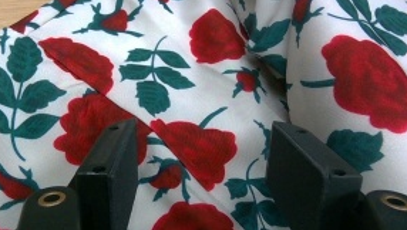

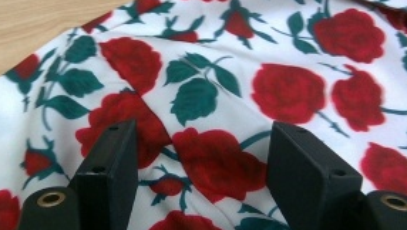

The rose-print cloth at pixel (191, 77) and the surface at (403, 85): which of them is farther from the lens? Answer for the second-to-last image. The farther one is the rose-print cloth at pixel (191, 77).
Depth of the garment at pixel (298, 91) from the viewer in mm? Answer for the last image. Approximately 140 mm.
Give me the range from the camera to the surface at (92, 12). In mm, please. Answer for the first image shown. It's 142 mm away.
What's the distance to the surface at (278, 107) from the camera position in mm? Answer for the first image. That's 141 mm.
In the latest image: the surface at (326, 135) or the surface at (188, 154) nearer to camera Pretty sure it's the surface at (188, 154).
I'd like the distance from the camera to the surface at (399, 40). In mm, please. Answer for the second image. 168 mm, roughly.
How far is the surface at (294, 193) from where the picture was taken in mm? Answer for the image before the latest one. Depth: 83 mm.
